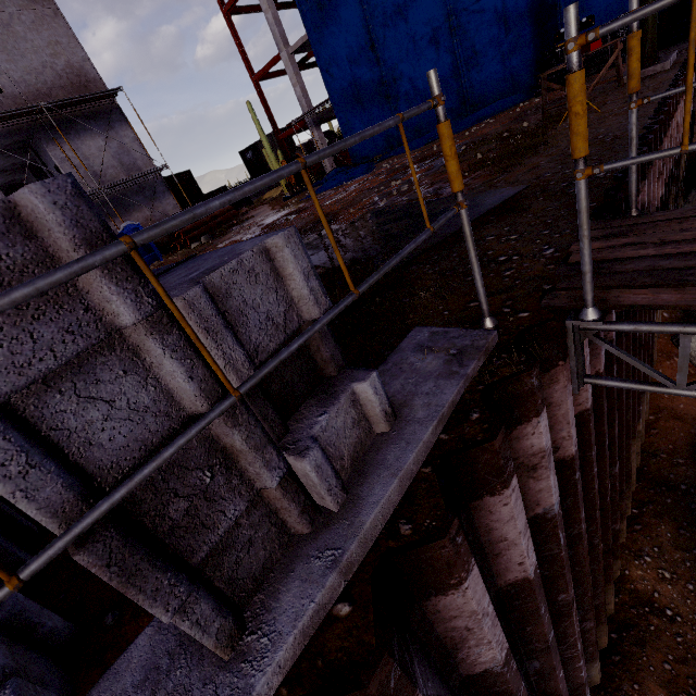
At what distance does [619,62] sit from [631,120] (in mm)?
8601

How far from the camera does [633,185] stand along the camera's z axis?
2660 millimetres

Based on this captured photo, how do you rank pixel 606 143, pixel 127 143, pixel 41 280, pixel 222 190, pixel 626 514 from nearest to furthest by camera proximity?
pixel 41 280
pixel 606 143
pixel 626 514
pixel 127 143
pixel 222 190

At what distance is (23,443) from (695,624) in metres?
8.28

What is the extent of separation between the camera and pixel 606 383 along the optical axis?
2.18 meters

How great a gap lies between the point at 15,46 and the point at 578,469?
27648mm

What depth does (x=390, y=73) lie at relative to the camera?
17906 millimetres

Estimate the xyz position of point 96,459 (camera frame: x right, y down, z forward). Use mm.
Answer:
(-728, 323, 1007)

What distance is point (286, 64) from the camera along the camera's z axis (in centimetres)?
2314

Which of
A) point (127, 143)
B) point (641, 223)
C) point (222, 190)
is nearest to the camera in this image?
point (641, 223)

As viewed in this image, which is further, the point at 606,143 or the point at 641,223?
the point at 606,143

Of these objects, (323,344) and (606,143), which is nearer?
(323,344)

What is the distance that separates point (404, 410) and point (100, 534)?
1.38m

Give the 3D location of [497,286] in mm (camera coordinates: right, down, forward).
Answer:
(1196, -491, 2783)

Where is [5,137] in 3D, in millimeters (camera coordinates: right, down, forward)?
(-16600, -10214, 16891)

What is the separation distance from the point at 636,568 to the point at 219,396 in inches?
294

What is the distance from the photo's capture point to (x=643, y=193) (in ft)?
13.7

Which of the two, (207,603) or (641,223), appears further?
(641,223)

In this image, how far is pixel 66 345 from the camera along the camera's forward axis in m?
0.89

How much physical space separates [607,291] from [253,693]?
2.53 meters

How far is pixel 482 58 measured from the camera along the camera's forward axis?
1529 cm

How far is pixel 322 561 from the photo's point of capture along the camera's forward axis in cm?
137

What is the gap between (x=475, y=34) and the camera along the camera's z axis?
1494cm
